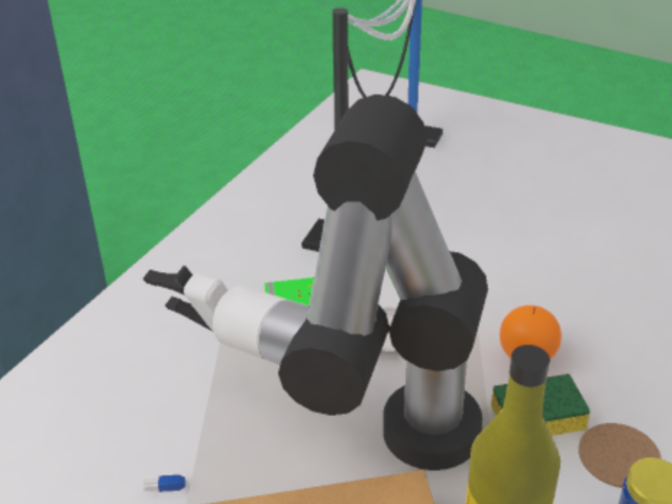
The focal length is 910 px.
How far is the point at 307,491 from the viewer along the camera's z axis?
90.0 centimetres

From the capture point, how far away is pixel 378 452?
1.018 metres

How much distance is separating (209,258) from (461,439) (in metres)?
0.493

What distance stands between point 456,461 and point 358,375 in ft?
0.741

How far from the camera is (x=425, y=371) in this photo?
0.938 m

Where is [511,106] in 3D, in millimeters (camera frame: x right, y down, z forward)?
(325, -269, 1667)

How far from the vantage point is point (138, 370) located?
3.711 ft

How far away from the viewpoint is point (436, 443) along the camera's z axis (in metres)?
0.981

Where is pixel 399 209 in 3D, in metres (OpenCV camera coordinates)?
(0.058, -0.039, 0.834)

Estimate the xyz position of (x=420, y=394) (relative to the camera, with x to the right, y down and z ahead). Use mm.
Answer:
(90, 151, 961)

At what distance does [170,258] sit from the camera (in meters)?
1.311

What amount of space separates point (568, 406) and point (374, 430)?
0.222 m

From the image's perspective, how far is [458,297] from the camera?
0.884m

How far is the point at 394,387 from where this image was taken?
109.8cm

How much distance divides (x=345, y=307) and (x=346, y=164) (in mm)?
135

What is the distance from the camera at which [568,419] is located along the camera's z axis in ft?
3.341
